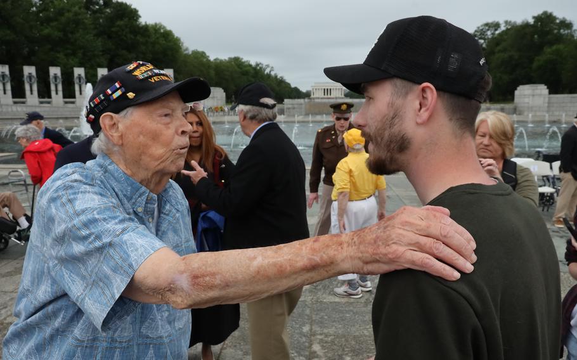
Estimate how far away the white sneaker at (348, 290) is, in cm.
497.7
